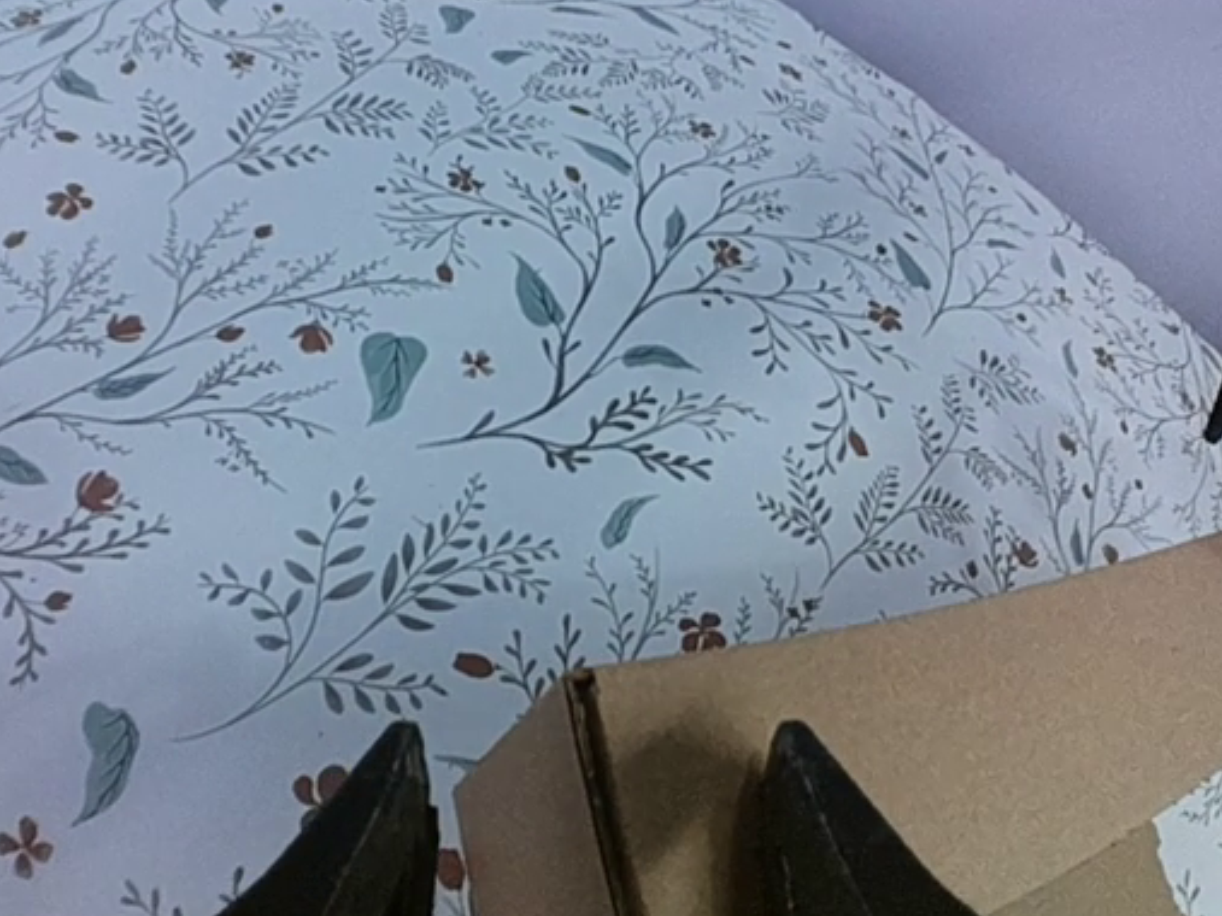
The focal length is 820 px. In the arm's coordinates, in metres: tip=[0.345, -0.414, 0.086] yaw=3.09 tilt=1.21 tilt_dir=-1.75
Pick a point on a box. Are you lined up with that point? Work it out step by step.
Box: pixel (1023, 726)
Going straight down, the gripper lands at: (598, 766)
Error right in the picture ≈ 0.069 m
Error up in the picture ≈ 0.005 m
Picture right, in the arm's axes = (cos(yaw), sin(yaw)) = (cos(3.09), sin(3.09)) = (-0.999, 0.052)
Picture up, in the arm's axes = (-sin(yaw), cos(yaw)) = (-0.052, -0.999)
Move = error right × picture right + error up × picture up = 0.069 × (-0.999, 0.052) + 0.005 × (-0.052, -0.999) = (-0.069, -0.001) m
Target = tip + move = (0.345, -0.414) + (-0.069, -0.001) = (0.276, -0.415) m
Distance to move = √((-0.069)² + (-0.001)²) = 0.069 m
Lined up (within 0.02 m)? 0.069 ≥ 0.02, so no
